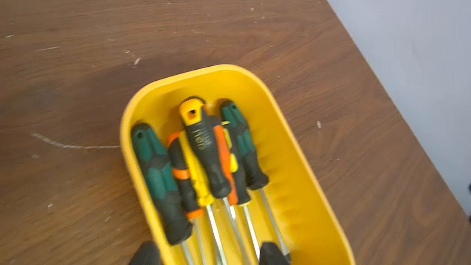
* **hand lateral shift for the screwdriver at 150,152:** left by 5 cm
* **end effector to the screwdriver at 150,152 axial:** 13 cm
